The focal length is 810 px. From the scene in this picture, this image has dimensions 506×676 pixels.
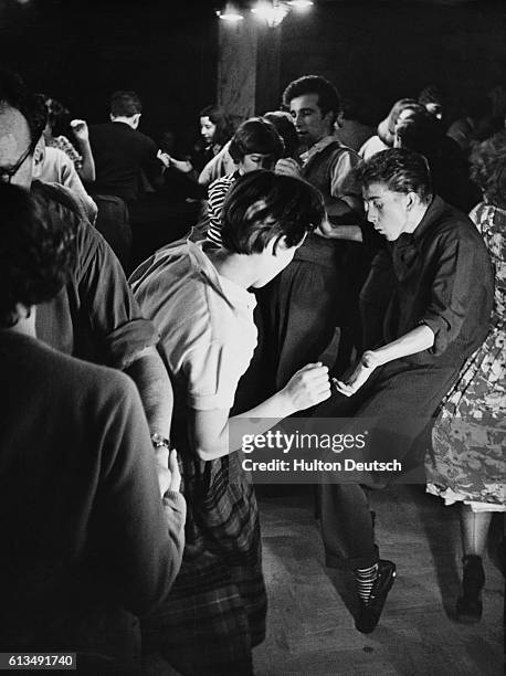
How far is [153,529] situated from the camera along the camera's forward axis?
58.5 inches

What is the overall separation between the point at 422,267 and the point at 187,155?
69 centimetres

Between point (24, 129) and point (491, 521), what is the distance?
5.57ft

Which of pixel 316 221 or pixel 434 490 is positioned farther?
pixel 434 490

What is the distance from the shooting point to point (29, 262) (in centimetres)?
143

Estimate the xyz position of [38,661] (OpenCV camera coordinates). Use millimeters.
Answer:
(-516, 777, 1943)

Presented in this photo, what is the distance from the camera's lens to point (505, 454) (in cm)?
238

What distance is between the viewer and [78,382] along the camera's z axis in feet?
4.50

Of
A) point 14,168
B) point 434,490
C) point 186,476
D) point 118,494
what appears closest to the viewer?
point 118,494

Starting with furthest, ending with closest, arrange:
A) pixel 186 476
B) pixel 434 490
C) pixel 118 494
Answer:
pixel 434 490 > pixel 186 476 > pixel 118 494

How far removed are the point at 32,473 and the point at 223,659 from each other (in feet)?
2.74

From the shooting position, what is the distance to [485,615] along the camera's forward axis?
2.37m

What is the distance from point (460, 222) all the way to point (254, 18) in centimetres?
76

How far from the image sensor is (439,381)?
2.28 m

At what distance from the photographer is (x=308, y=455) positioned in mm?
2213

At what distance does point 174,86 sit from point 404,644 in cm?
165

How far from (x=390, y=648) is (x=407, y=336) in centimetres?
88

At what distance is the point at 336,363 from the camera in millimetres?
2143

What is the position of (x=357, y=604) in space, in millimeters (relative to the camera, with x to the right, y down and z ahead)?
(294, 752, 2279)

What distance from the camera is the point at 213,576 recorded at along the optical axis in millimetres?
2082

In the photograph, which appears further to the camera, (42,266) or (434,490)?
(434,490)

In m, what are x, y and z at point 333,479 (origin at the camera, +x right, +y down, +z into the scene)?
(0.22, 0.39, 2.25)

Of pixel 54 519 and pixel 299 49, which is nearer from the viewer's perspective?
pixel 54 519
